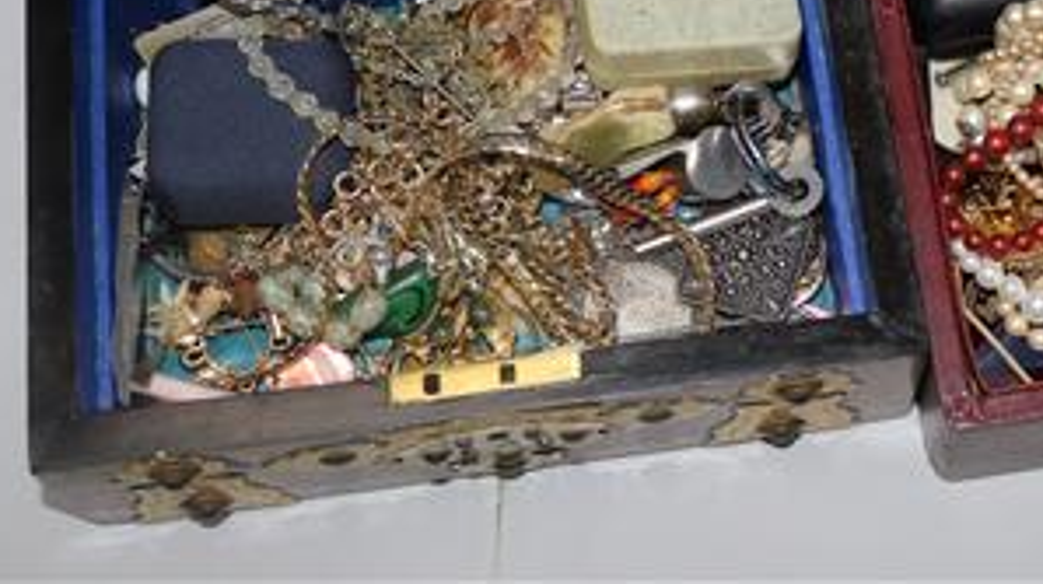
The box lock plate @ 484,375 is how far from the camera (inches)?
34.4 in
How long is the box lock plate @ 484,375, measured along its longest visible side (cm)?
5.2 cm
